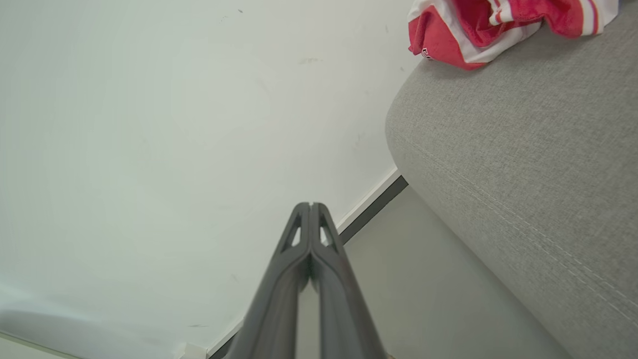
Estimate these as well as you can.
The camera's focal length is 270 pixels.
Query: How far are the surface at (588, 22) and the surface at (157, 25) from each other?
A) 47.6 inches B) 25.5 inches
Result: B
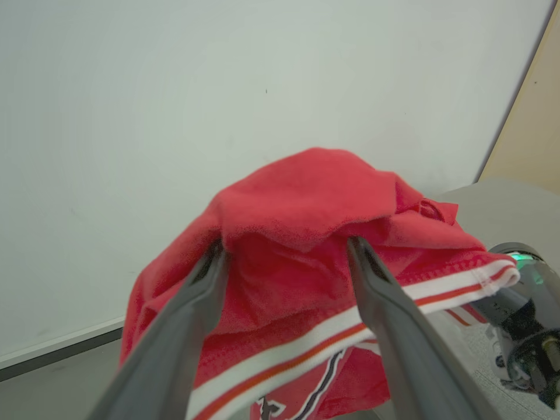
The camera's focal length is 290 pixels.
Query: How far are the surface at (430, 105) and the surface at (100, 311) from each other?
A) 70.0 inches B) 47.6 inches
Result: B
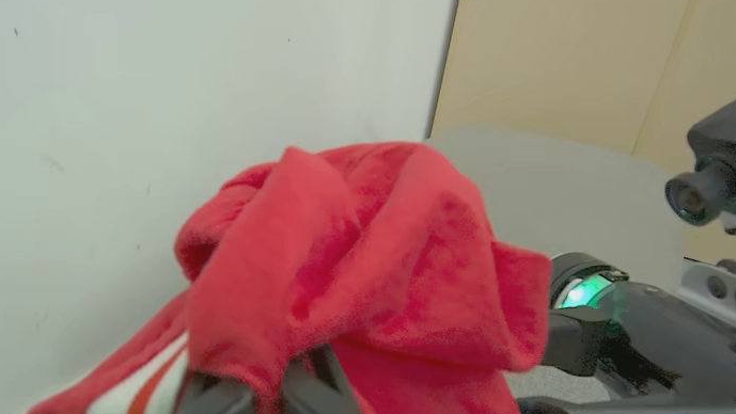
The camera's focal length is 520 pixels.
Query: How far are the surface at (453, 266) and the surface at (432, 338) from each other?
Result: 0.7 inches
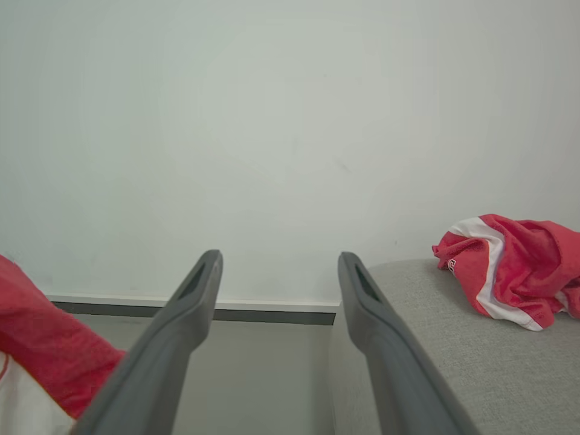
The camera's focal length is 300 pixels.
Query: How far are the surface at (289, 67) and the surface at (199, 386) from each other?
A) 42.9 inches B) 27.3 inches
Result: B
